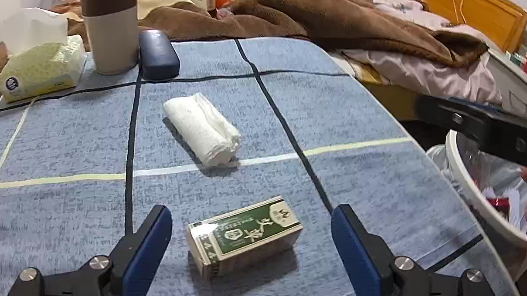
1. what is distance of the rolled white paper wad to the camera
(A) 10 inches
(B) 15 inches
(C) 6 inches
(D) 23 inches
(A) 10 inches
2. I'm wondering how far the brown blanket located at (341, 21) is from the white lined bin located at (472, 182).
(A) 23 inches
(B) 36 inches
(A) 23 inches
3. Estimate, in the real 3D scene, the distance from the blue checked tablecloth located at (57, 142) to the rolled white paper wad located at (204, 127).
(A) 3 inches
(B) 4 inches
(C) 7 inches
(C) 7 inches
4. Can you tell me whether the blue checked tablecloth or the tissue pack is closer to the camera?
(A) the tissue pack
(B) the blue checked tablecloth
(B) the blue checked tablecloth
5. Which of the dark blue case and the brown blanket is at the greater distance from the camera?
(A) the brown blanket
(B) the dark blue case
(A) the brown blanket
